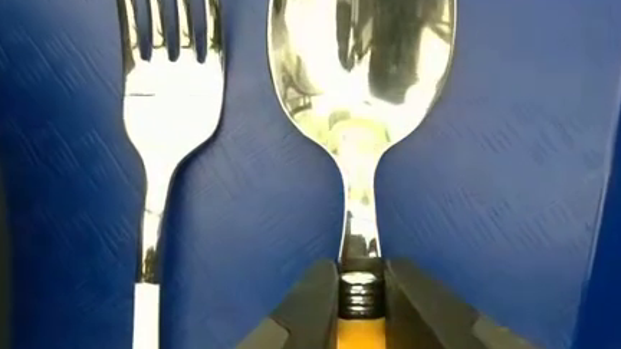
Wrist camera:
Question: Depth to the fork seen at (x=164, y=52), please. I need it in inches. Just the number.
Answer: 4.4

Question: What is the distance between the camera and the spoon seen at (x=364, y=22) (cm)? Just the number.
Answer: 10.3

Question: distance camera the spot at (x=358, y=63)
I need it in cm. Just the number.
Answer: 10.4

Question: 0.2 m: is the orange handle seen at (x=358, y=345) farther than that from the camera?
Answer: no

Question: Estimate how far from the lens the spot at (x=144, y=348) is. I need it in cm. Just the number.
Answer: 11.1

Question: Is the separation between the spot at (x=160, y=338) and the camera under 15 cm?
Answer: yes

